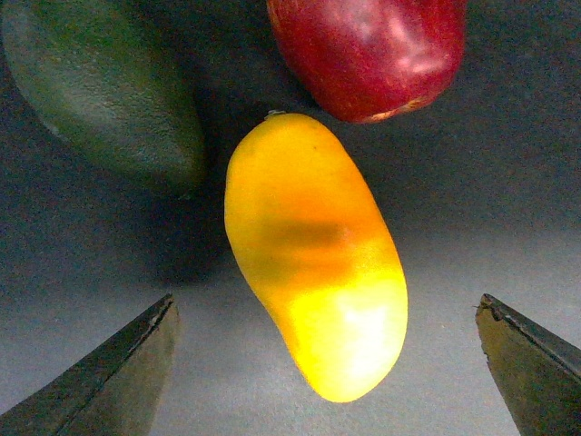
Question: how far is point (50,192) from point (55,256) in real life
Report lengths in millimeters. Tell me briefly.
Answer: That's roughly 32 mm.

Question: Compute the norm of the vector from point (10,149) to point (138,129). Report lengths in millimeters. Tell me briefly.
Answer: Estimated: 93 mm.

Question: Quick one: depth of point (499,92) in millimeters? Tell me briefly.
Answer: 194 mm.

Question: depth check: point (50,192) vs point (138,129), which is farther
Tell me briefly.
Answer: Point (50,192) is further.

